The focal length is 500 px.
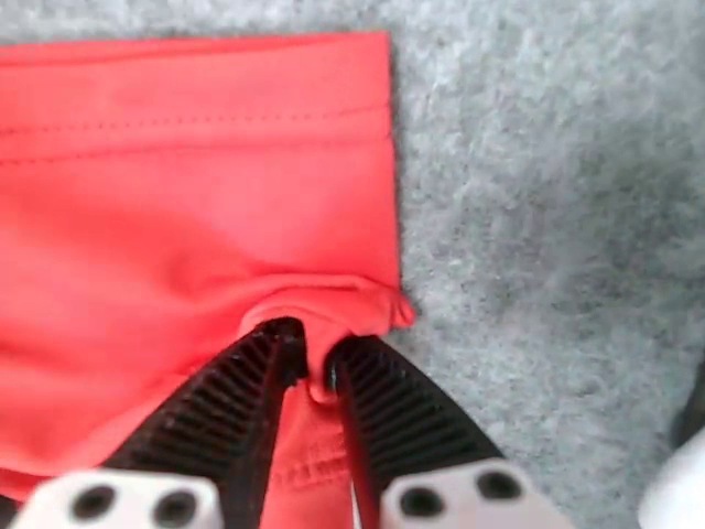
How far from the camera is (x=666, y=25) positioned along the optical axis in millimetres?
85

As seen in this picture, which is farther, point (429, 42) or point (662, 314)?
point (662, 314)

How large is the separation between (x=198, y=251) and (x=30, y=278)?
0.127 feet

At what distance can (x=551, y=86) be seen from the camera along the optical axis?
9.1 centimetres

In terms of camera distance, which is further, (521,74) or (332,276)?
(332,276)

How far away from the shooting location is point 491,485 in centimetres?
7.7

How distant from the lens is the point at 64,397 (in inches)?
5.12

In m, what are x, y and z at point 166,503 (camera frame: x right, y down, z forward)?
(-0.026, 0.035, 0.073)

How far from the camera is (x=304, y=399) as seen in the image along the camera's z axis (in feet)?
0.42

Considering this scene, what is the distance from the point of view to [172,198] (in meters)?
0.10

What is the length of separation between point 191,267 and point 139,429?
0.04m

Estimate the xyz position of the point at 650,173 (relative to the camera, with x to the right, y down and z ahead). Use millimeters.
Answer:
(59, -17, 98)

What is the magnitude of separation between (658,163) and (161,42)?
0.10 meters

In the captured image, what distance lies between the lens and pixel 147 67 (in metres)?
0.09

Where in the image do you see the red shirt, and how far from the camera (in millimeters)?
[198, 187], 103 millimeters

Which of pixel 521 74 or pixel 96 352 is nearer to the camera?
pixel 521 74

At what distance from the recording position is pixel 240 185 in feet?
0.34

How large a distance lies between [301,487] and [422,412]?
2.56 inches
